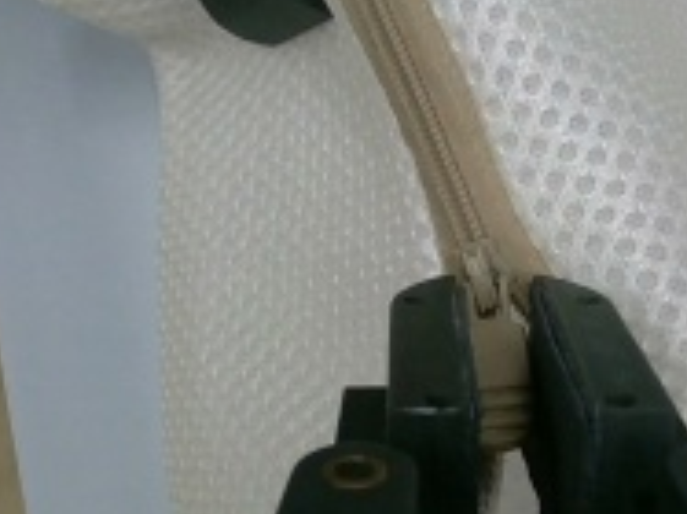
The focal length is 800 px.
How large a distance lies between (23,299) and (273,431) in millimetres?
81

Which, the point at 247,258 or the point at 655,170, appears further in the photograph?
the point at 247,258

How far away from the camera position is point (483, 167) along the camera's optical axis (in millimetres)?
99

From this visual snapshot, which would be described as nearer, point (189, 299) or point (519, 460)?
point (519, 460)

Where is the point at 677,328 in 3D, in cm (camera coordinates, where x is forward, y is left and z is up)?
(9.5, -4.1, -0.9)

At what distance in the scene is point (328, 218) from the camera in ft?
0.455

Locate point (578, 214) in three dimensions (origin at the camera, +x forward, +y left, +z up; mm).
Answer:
(97, -29, 5)

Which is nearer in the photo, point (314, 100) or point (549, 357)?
point (549, 357)

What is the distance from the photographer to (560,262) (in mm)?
97

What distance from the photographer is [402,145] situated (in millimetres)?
120

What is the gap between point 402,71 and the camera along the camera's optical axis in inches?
4.11

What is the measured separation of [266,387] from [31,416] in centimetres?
7.1

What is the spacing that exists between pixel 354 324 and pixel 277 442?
0.027m

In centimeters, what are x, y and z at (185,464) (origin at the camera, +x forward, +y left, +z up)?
(16.3, 3.1, -4.2)

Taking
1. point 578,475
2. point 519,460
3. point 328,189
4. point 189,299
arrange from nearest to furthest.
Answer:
point 578,475 < point 519,460 < point 328,189 < point 189,299

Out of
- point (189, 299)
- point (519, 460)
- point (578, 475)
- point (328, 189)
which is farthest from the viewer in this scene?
point (189, 299)

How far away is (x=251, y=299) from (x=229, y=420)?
0.93 inches

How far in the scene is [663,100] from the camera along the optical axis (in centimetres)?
10.8

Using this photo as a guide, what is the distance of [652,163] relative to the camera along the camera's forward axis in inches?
3.87

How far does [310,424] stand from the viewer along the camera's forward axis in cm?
13.8

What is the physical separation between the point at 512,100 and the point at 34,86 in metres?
0.140

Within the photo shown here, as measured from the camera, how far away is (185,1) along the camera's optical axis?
17.1 cm

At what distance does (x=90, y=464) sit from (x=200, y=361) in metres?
0.045
